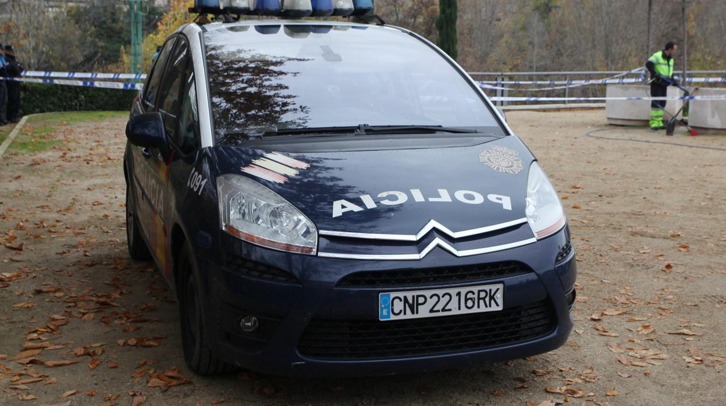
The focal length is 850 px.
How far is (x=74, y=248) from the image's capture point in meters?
6.96

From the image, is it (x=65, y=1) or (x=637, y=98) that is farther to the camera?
(x=65, y=1)

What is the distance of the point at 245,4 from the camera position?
5.68 meters

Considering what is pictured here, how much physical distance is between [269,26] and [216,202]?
1.77 meters

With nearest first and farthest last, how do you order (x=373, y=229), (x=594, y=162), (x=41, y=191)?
(x=373, y=229) < (x=41, y=191) < (x=594, y=162)

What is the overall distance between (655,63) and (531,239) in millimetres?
14874

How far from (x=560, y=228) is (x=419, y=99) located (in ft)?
4.13

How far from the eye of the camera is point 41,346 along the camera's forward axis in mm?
4531

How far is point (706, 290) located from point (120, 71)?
143ft

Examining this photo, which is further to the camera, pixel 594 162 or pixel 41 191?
pixel 594 162

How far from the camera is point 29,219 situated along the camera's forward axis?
322 inches

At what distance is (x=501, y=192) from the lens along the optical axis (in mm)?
3734

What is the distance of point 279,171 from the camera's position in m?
3.72

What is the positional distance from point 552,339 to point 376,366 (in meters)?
0.81

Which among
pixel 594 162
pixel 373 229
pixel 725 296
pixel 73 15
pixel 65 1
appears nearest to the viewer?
pixel 373 229

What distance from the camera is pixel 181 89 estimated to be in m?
4.64

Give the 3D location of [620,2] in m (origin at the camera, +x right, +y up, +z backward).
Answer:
(13.80, 10.72, -45.50)

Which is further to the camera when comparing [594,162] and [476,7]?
[476,7]

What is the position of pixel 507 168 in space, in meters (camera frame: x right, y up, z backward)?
(0.67, 0.16, -3.96)

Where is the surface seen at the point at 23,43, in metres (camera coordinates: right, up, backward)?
(-13.01, 6.12, -32.59)

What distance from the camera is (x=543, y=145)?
15.3 metres

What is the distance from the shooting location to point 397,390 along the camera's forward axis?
390 centimetres

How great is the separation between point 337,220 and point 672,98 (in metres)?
15.4
